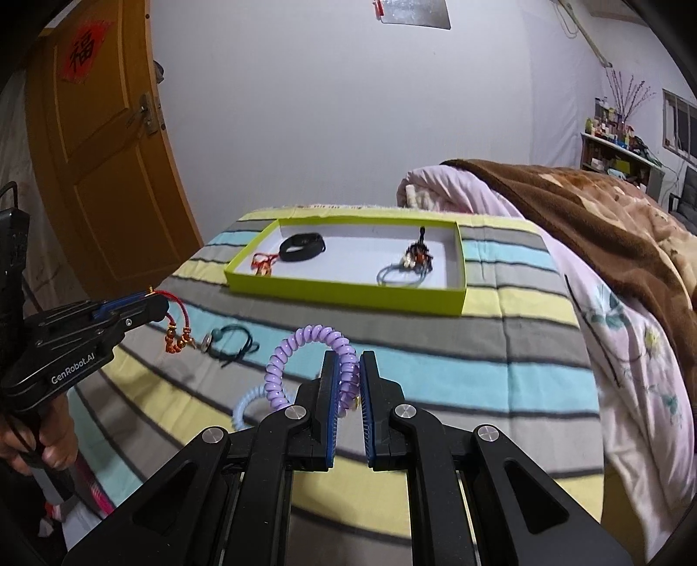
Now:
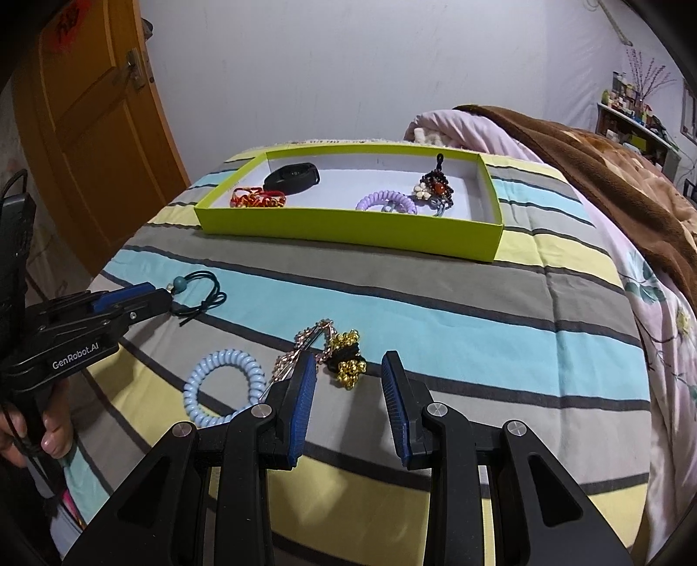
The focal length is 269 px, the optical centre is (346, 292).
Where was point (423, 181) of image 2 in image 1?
[408, 251]
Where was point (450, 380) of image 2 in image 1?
[424, 402]
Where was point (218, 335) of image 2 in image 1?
[254, 375]
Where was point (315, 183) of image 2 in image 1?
[321, 251]
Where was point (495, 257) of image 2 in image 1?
[462, 312]
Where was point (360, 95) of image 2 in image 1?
[355, 147]
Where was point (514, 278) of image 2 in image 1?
[476, 327]
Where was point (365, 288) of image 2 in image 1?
[364, 340]
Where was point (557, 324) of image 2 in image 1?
[508, 359]
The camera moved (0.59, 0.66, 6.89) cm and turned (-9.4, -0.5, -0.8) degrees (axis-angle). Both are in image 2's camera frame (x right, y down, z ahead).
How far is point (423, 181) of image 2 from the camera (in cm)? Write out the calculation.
Same point in image 1: (408, 251)
Lens distortion: too large to triangulate
Depth ≈ 23.1 cm
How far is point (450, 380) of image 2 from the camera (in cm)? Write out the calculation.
Same point in image 1: (424, 402)
Lens distortion: too large to triangulate
Depth ≈ 12.8 cm
